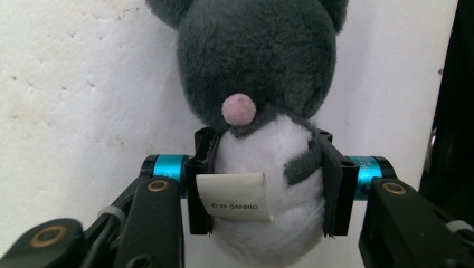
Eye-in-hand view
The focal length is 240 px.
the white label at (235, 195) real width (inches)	0.8
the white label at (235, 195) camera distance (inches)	2.9
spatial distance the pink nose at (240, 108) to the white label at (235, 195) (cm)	2.6
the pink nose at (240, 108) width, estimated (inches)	0.4
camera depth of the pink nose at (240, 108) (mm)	74
